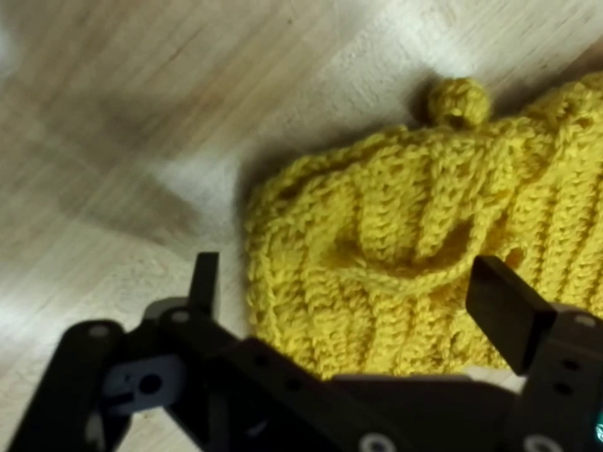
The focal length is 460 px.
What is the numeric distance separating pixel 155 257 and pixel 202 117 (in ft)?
0.17

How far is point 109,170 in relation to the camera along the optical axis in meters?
0.14

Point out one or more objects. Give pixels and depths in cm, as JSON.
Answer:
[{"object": "yellow cloth", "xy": [375, 326], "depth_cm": 19.7}, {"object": "small knitted knob", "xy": [458, 103], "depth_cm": 16.9}, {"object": "wooden table", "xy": [112, 263], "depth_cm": 15.6}, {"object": "raised wrinkle", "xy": [407, 282], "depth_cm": 18.4}]

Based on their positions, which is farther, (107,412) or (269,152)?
(269,152)

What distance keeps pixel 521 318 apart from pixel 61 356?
12.0 cm

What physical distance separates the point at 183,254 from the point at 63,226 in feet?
0.14

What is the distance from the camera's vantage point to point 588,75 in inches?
7.54

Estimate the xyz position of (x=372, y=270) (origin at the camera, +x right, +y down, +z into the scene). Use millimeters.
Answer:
(27, 17, 180)

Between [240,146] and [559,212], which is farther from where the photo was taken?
[559,212]

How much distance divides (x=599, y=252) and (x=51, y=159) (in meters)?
0.26

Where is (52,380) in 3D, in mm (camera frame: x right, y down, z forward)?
(-50, 31, 88)

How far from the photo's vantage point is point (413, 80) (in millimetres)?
173

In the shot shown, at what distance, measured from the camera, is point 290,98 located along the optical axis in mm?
156

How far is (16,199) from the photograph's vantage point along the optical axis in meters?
0.13

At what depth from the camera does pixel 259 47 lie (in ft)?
0.47

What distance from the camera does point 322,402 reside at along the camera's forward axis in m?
0.08

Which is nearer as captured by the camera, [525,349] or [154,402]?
[154,402]

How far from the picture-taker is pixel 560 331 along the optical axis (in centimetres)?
11.5
